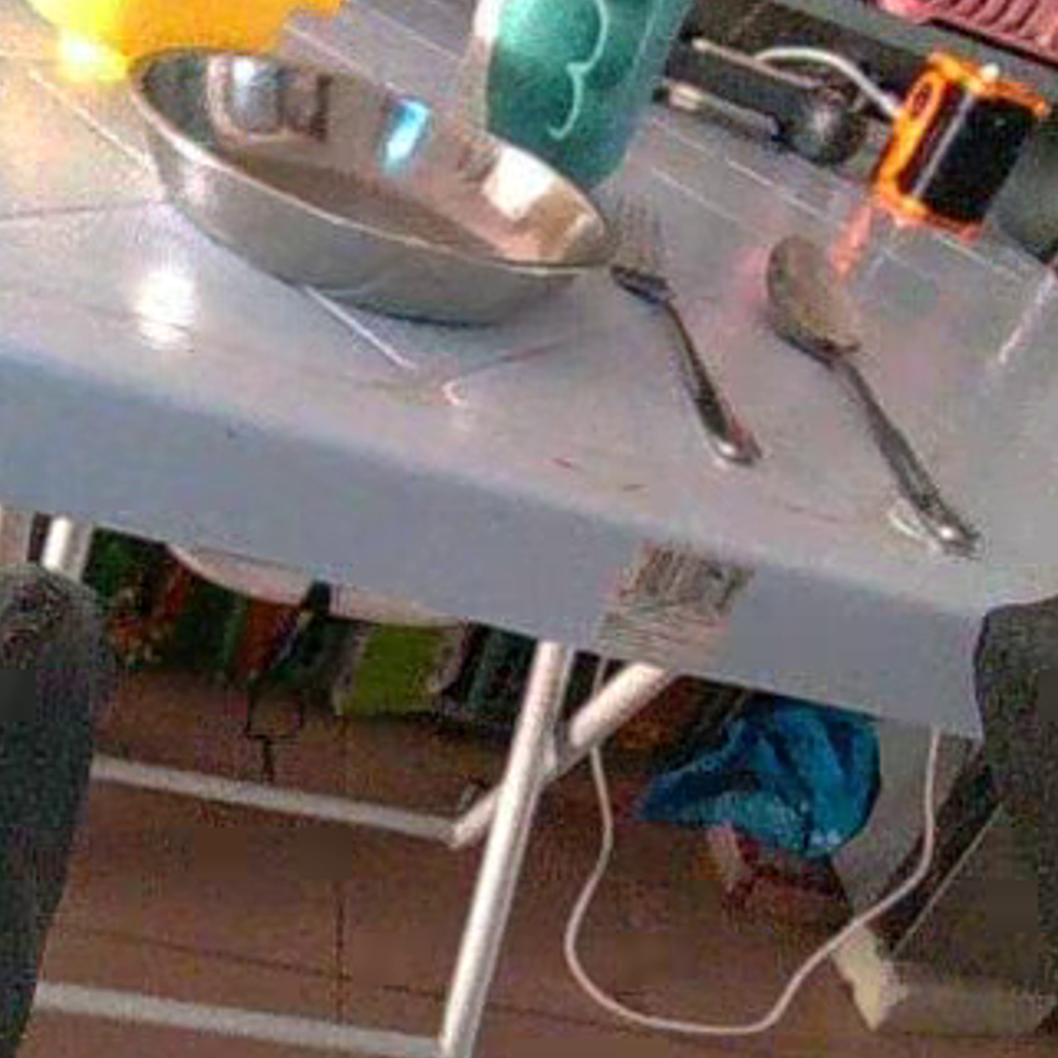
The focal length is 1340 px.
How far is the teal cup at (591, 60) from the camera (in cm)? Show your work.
Physical size ≈ 7.0 cm
Endpoints: (489, 18), (653, 87)
Size in pixels = sqrt((653 - 489)^2 + (87 - 18)^2) = 178 px
Depth = focal length * physical size / size in pixels = 1340 * 7.0 / 178 = 52.7 cm
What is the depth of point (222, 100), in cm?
43.8
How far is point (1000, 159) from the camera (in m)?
0.823
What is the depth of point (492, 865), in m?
0.901
